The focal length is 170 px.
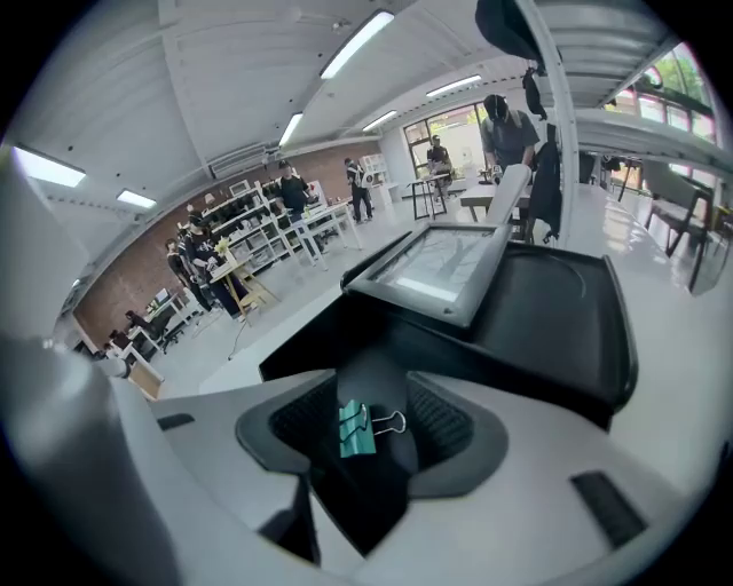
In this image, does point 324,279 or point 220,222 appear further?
point 220,222

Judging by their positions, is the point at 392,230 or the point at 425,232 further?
the point at 392,230

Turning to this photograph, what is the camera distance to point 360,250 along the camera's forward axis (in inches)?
106.69

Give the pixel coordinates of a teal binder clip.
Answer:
[355,430]

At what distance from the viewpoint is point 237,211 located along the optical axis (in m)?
3.055

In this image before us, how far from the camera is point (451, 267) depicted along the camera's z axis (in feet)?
0.454

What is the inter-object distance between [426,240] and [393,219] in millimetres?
3761

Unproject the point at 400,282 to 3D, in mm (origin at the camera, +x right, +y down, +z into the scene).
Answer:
(25, -5, 146)

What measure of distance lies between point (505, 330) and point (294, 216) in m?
3.048

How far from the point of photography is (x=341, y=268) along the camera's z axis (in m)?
2.344

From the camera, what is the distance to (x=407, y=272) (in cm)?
15.4

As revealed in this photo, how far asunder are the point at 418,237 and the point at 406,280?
0.270ft

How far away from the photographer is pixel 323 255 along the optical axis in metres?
3.065

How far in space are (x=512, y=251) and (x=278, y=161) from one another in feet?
16.943

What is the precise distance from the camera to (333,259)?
2.747m

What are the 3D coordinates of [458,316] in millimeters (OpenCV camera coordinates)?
(52, 17, 95)

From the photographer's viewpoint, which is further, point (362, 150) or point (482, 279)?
point (362, 150)

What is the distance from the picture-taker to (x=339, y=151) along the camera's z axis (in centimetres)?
413.1
